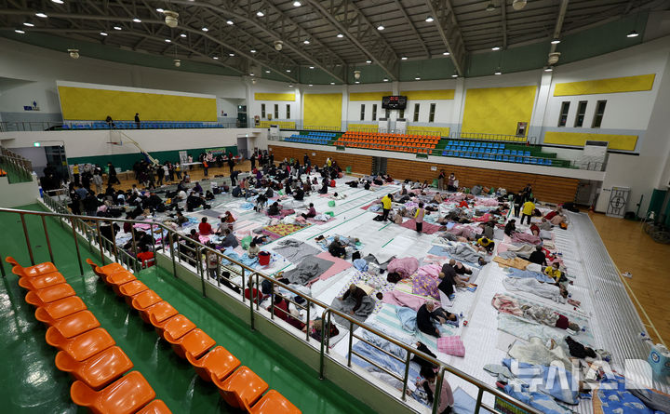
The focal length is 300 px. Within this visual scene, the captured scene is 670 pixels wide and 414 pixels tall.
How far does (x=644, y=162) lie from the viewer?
15250 millimetres

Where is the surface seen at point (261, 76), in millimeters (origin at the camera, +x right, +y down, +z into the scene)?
(-8330, -14669, 33750)

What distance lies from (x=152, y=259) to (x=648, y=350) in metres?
11.5

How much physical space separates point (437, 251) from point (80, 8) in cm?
2660

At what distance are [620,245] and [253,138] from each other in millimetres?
31587

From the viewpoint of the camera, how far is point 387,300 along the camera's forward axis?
813 cm

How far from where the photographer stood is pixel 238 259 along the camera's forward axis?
9.97 metres

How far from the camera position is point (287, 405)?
10.8ft

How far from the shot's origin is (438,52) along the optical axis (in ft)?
83.8

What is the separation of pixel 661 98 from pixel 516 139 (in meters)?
8.79

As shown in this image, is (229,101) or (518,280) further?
(229,101)

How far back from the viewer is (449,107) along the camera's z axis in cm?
2644

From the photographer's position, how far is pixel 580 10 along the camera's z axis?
17.1 metres

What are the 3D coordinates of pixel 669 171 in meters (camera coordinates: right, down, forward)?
(15.77, -1.67, 14.13)

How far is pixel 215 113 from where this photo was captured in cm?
3022

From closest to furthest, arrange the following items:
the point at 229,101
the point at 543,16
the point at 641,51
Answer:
the point at 641,51, the point at 543,16, the point at 229,101

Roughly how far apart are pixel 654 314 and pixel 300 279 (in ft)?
29.9

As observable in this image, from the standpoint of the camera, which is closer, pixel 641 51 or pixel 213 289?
pixel 213 289

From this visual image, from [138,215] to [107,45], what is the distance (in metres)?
21.2

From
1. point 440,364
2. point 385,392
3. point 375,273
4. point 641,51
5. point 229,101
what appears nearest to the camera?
point 440,364

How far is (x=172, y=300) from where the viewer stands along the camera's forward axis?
5676 millimetres

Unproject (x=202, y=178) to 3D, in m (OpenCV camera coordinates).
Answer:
(-10.58, -2.30, 23.92)
